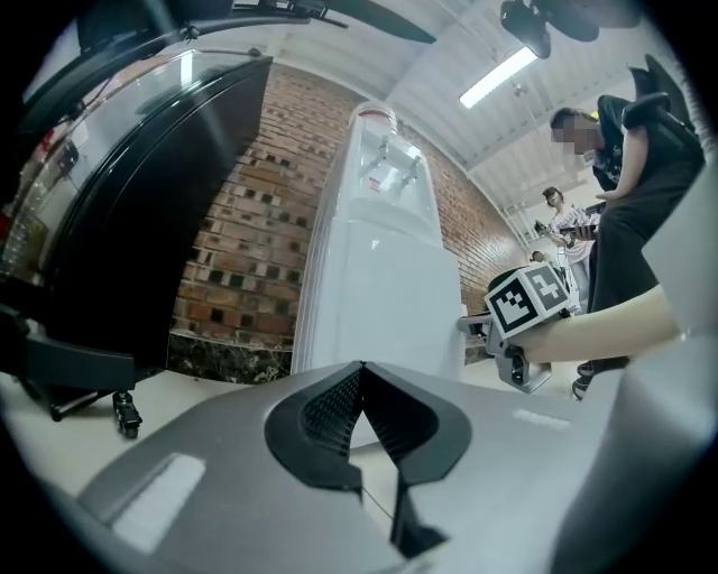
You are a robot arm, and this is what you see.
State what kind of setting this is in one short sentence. It is an indoor room with a brick wall, a pale floor and a white ceiling.
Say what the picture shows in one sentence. The picture shows a gripper pointed toward a white water dispenser in a brick-walled room, with people on the right.
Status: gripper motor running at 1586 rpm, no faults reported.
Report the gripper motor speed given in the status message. 1586 rpm
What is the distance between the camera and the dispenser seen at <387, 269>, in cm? Its depth is about 28.9 cm.
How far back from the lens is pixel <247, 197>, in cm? That's 54.9 cm.
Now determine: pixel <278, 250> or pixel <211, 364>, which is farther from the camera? Pixel <278, 250>.
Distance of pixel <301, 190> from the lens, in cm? Its depth is about 67.4 cm.
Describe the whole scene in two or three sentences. A fisheye view over a gripper's black ribbed fingers shows a tall white water dispenser standing against a brick wall. To the left is a large black panel or piece of furniture, and to the right a forearm reaches in beside a cube with black-and-white markers. Farther back on the right, a person in dark clothes is looking down, and another person stands behind them.
